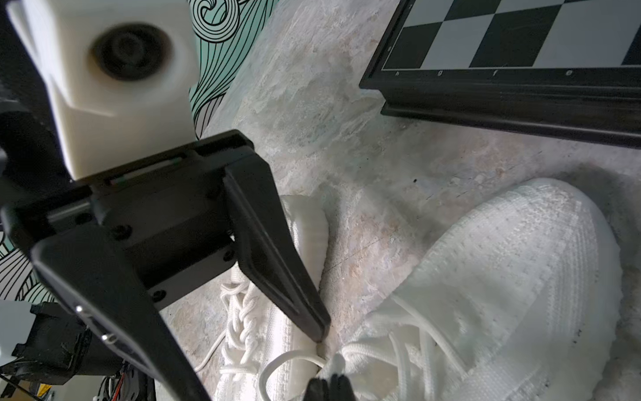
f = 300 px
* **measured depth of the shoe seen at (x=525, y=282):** 0.132 meters
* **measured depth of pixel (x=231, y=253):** 0.167 meters
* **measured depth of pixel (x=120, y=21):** 0.075 meters
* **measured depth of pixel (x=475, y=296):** 0.139 meters
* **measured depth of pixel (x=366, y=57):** 0.342 meters
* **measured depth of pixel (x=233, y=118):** 0.555 meters
